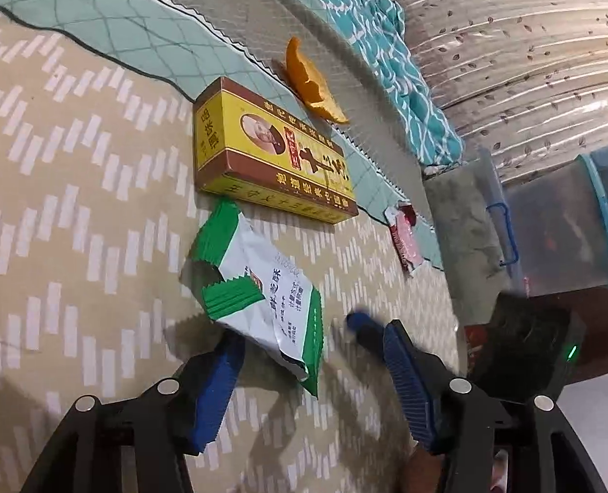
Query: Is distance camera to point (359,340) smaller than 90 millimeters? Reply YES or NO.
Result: NO
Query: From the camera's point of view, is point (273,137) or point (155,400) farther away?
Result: It would be point (273,137).
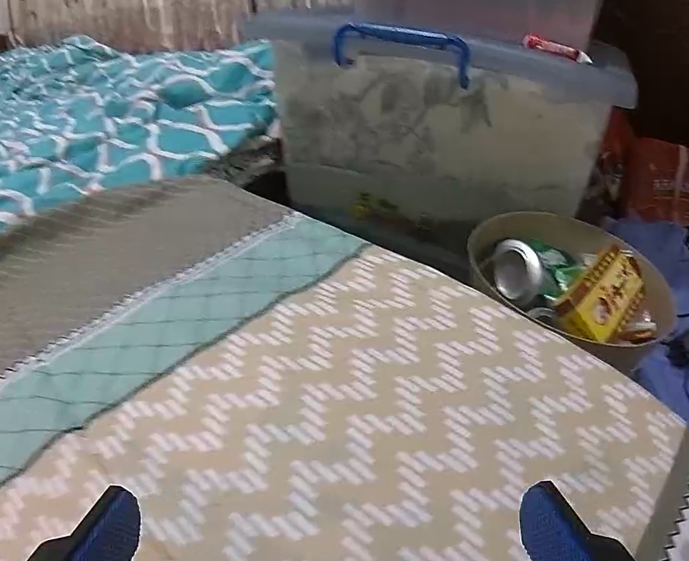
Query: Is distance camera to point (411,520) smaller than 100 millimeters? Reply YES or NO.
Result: NO
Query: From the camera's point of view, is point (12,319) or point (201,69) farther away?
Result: It would be point (201,69).
